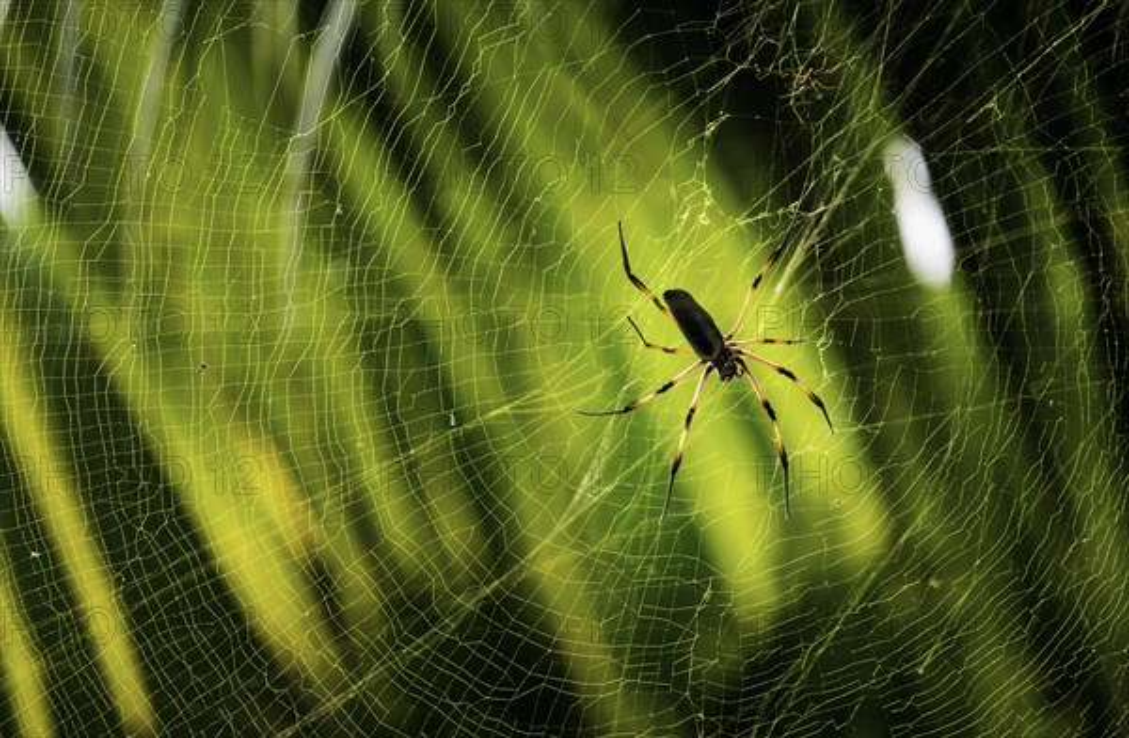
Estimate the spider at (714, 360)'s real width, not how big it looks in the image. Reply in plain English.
Close to 6.5 cm.
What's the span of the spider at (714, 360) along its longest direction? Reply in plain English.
9.6 cm.
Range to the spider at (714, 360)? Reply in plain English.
Somewhere near 45.1 cm.
